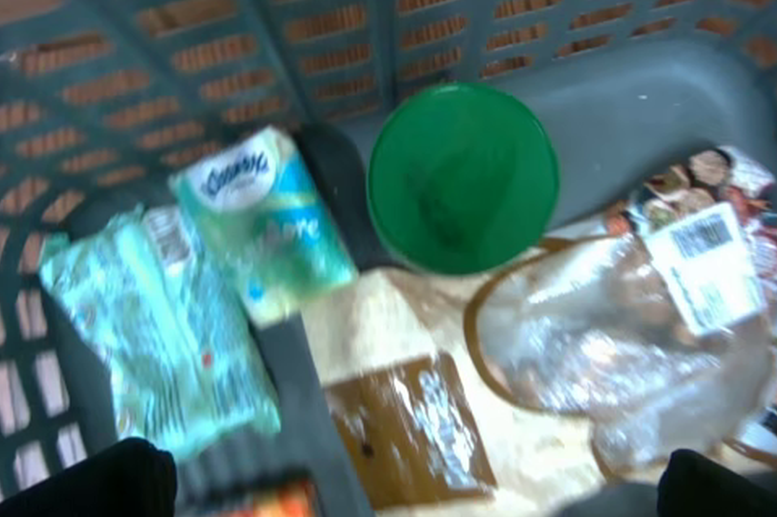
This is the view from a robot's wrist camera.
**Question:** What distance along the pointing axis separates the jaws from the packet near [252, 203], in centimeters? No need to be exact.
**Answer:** 14 cm.

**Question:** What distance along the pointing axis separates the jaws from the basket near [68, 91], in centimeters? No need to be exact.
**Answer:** 10 cm.

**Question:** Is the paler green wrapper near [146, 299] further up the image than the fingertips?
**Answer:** Yes.

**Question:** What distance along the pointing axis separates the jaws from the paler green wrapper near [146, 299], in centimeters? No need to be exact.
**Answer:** 14 cm.

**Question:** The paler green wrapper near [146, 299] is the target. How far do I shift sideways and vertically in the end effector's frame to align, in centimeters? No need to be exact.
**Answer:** Left 12 cm, then down 4 cm.

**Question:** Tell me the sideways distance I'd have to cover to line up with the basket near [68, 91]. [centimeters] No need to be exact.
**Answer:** Left 10 cm.

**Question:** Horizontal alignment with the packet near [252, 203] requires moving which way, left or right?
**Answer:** Left.

